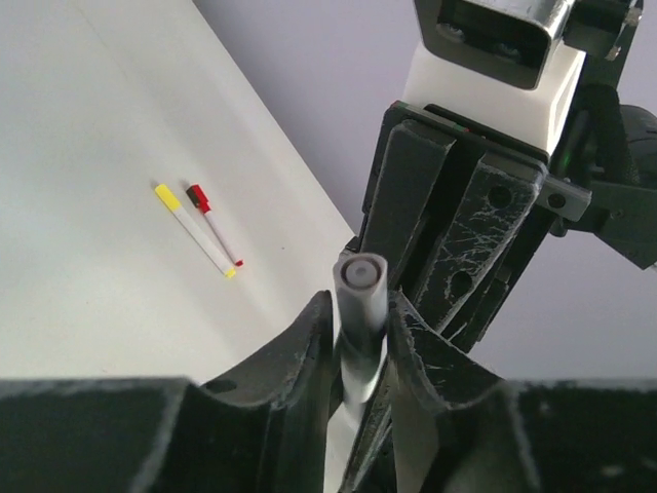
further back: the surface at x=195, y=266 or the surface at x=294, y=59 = the surface at x=294, y=59
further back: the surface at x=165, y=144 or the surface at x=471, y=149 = the surface at x=165, y=144
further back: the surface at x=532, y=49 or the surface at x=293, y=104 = the surface at x=293, y=104
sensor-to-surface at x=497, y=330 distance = 71.4 cm
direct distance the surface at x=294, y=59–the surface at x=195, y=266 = 41.9 cm
